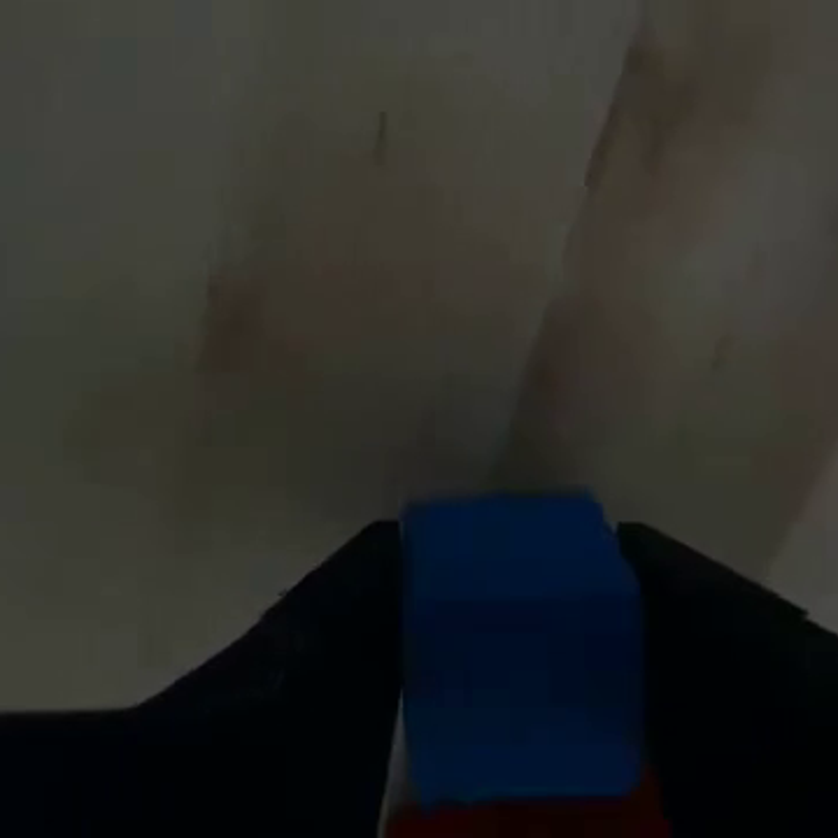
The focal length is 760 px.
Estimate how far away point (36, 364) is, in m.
0.10
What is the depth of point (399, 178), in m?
0.10
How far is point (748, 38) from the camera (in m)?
0.10
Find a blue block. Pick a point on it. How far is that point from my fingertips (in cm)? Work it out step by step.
Where the fingertips would meet: pixel (515, 551), depth ≈ 10.9 cm
Blue block: pixel (510, 611), depth ≈ 8.5 cm
Forward = object depth - fingertip depth = 8.5 - 10.9 = -2.4 cm
Right of the fingertips ≈ -0.3 cm
Down from the fingertips ≈ 0.3 cm
Straight-line distance = √(forward² + right² + down²) = √((-2.4)² + (-0.3)² + 0.3²) = 2.4 cm
